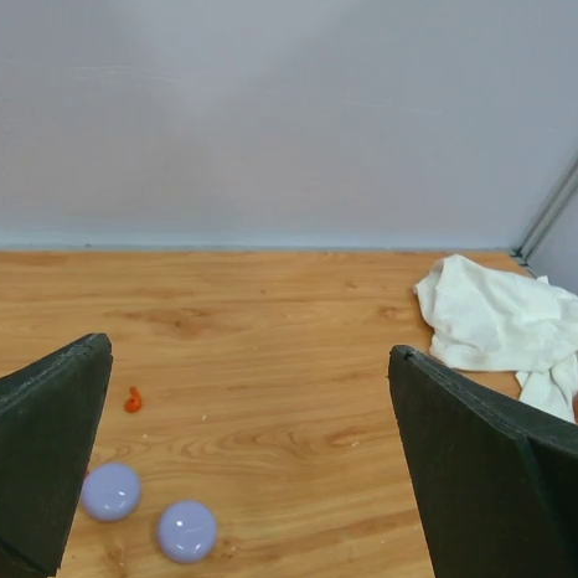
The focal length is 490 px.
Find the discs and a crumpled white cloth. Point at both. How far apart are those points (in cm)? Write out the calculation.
Discs: at (109, 493), depth ~ 40.4 cm
Crumpled white cloth: at (512, 325), depth ~ 69.8 cm
Offset across the image ~ 51.4 cm
Depth offset = 69.8 - 40.4 = 29.4 cm
Distance = sqrt(offset across the image**2 + depth offset**2) = sqrt(51.4**2 + 29.4**2) = 59.2 cm
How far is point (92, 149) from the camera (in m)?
0.621
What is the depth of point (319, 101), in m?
0.664
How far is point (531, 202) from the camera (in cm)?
93.6
